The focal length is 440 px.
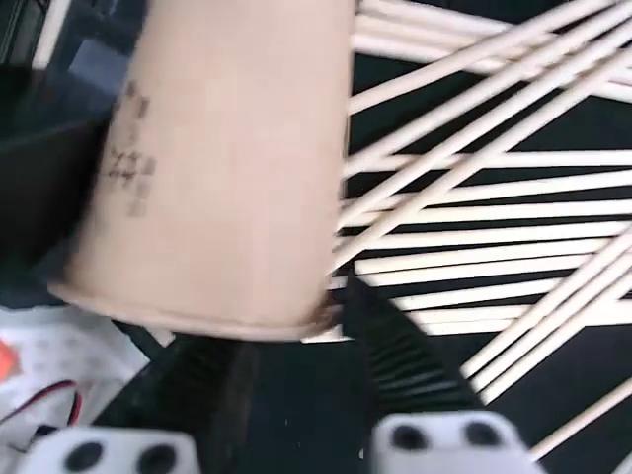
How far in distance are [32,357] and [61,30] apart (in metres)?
0.124

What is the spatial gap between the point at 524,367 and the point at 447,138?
11.5cm

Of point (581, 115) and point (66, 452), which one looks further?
point (581, 115)

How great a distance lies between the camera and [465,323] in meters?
0.198

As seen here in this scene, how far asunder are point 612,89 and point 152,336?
204 millimetres

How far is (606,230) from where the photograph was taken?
0.190 meters

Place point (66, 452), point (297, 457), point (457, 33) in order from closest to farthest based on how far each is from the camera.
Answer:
point (66, 452) < point (457, 33) < point (297, 457)

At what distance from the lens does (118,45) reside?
0.147 metres

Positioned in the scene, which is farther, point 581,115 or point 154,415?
point 581,115

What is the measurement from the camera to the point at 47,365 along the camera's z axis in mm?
180

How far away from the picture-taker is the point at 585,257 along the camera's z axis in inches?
7.60

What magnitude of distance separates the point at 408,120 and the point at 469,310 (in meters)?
0.088

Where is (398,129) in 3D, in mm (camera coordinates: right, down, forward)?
(27, -40, 166)

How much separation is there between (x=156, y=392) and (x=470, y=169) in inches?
5.35

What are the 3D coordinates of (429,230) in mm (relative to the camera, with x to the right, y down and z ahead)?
(42, -3, 182)

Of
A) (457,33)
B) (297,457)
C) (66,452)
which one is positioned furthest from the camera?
(297,457)

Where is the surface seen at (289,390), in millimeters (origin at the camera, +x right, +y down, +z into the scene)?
(-17, 69, 201)

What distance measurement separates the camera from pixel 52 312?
6.78 inches

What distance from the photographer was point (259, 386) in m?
0.198

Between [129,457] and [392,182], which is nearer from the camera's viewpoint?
[129,457]

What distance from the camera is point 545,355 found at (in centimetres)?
20.7

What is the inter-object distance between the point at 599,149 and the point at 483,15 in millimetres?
72

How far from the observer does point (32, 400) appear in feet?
0.603
